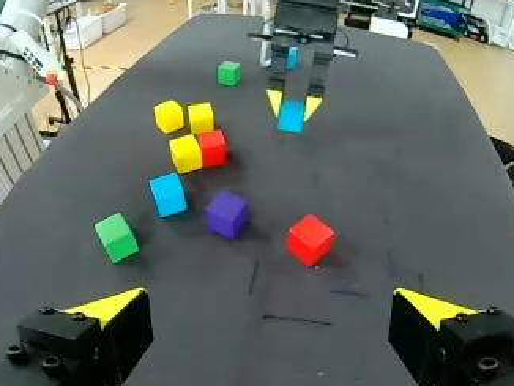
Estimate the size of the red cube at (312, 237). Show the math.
True size: about 4.0 cm
Opposite edges: (294, 255), (326, 224)
Size in the image = sqrt((326 - 294)^2 + (255 - 224)^2) = 45 px
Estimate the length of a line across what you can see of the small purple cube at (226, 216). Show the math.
True size: about 4.1 cm
Opposite edges: (218, 233), (237, 195)
Size in the image = sqrt((237 - 218)^2 + (233 - 195)^2) = 42 px
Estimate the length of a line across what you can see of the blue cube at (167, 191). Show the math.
True size: about 3.8 cm
Opposite edges: (163, 177), (175, 213)
Size in the image = sqrt((175 - 163)^2 + (213 - 177)^2) = 38 px
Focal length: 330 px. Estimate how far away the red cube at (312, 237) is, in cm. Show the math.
Distance from the camera = focal length * true size / size in the image = 330 * 4.0 / 45 = 29.3 cm
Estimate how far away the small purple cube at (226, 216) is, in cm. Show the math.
Distance from the camera = focal length * true size / size in the image = 330 * 4.1 / 42 = 32.2 cm
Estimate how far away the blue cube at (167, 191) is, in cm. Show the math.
Distance from the camera = focal length * true size / size in the image = 330 * 3.8 / 38 = 33.0 cm
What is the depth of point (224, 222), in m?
0.306
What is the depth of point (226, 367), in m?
0.223
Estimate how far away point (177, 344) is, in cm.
23.4
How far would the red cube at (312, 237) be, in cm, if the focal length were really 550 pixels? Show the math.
Distance from the camera = focal length * true size / size in the image = 550 * 4.0 / 45 = 48.9 cm
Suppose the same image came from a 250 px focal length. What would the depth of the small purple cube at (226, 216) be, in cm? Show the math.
Distance from the camera = focal length * true size / size in the image = 250 * 4.1 / 42 = 24.4 cm
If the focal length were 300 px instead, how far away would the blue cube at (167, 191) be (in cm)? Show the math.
Distance from the camera = focal length * true size / size in the image = 300 * 3.8 / 38 = 30.0 cm
